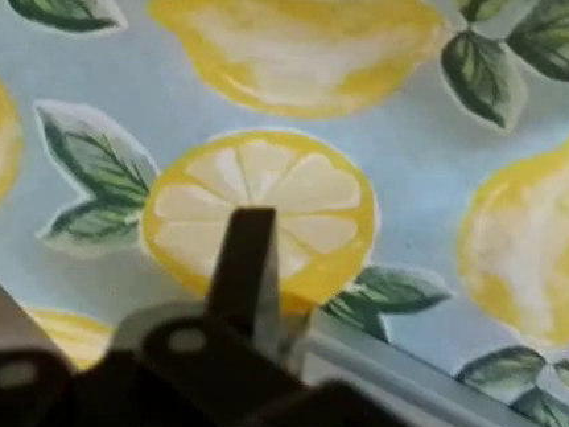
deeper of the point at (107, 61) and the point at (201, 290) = The point at (201, 290).
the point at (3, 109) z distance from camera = 322 mm.
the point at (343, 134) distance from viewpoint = 312 mm.
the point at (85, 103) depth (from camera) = 317 mm.
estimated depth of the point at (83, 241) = 350 mm.
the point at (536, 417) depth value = 372 mm.
